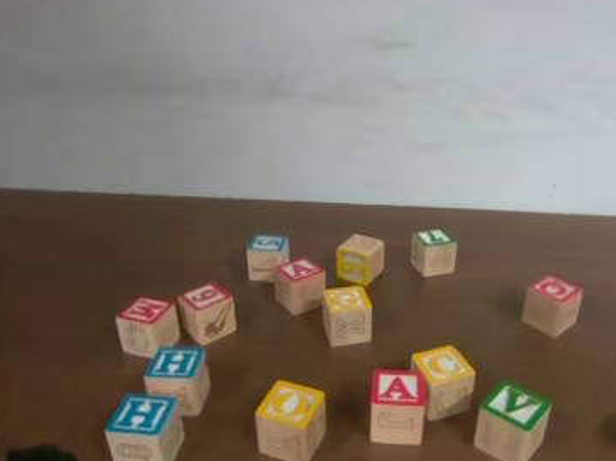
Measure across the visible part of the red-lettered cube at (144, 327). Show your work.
Real size ≈ 3.9 cm
Opposite edges: (119, 334), (175, 320)
Apparent size = √((175 − 119)² + (334 − 320)²) = 58 px
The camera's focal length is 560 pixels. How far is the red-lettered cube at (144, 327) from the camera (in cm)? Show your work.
Depth = focal length × real size / apparent size = 560 × 3.9 / 58 = 37.7 cm
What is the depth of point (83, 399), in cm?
35.8
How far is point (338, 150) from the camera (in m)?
0.607
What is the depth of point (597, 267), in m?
0.509
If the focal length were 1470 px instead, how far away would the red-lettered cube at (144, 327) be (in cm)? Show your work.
Depth = focal length × real size / apparent size = 1470 × 3.9 / 58 = 98.8 cm
